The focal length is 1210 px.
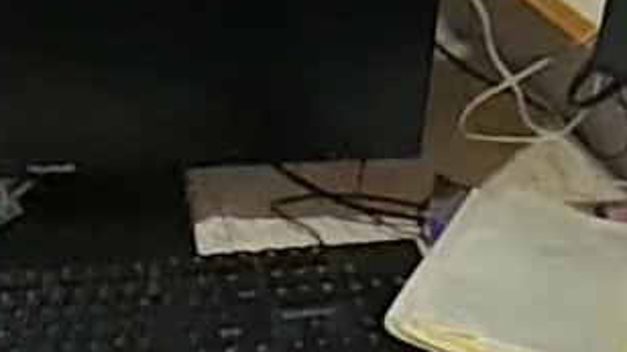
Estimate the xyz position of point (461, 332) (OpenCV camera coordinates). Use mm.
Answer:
(108, 115, 887)

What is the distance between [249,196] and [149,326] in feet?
0.737

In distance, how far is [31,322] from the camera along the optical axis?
918mm

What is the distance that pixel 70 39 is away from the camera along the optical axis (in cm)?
101.0

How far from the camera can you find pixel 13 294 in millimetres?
938

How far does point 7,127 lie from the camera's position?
1018 millimetres

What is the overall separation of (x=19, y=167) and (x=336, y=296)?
29.4 centimetres

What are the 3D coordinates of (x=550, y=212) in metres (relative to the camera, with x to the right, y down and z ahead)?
(0.214, 0.034, 1.099)

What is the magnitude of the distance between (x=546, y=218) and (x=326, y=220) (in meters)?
0.198

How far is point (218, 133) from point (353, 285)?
6.97 inches

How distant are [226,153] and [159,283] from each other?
0.140 meters

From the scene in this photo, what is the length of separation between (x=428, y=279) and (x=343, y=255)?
9.1 cm

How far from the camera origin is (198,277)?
3.176ft

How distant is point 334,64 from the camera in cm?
100.8

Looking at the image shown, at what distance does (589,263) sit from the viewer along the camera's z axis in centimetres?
102.7

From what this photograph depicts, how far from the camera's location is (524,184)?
1191 millimetres

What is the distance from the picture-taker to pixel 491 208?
1.095 m

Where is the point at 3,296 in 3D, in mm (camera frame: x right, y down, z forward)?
(-243, 94, 935)
